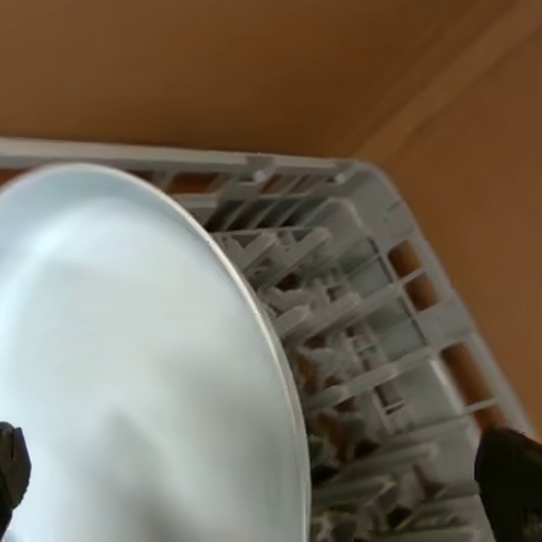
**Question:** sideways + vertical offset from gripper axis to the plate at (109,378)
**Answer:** left by 5cm / down by 3cm

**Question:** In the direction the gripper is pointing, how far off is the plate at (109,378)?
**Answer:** 7cm

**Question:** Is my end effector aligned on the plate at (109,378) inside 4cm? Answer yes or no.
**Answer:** no

